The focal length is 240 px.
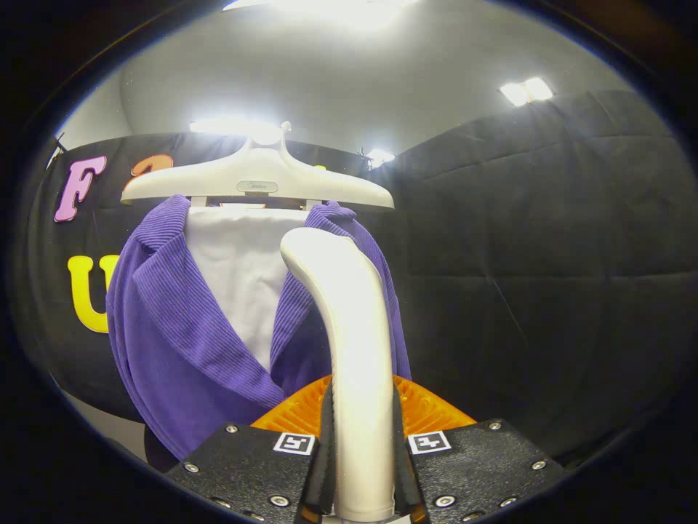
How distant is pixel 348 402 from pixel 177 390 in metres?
0.20

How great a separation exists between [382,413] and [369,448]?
0.072 feet

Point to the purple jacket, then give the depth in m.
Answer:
(180, 349), 0.155 m

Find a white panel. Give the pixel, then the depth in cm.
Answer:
(238, 269), 22.2 cm

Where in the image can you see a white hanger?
(256, 183)

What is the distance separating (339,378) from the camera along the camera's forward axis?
4.08 inches

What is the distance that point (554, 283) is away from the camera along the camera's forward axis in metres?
0.37

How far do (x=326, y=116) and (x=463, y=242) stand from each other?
2.47 metres

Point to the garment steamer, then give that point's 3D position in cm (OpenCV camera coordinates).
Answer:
[347, 327], at (-0.1, 3.8, 11.7)

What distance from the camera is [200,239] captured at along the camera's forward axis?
20.9 centimetres

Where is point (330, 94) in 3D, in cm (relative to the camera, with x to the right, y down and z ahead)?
(-21.7, -196.0, 183.5)

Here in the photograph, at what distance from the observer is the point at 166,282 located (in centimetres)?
16.8

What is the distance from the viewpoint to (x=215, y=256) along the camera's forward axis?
0.703 ft

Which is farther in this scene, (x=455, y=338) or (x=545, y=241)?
(x=455, y=338)

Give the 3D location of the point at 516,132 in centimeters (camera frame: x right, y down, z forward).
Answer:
(44.9, -41.6, 43.4)

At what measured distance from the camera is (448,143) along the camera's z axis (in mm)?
671

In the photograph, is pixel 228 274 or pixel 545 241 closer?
pixel 228 274

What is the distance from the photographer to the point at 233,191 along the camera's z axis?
0.794 feet

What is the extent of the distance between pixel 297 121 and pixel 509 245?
2709 millimetres

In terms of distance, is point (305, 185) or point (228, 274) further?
point (305, 185)

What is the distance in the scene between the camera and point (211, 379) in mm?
162
